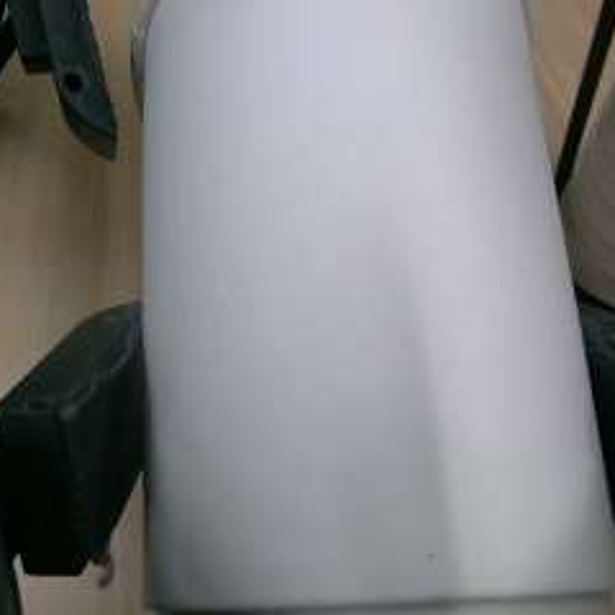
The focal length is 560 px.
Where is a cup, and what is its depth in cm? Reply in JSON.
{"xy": [365, 319], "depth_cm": 7.1}
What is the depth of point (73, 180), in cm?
30.0
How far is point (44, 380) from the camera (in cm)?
7.0
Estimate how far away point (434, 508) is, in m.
0.07
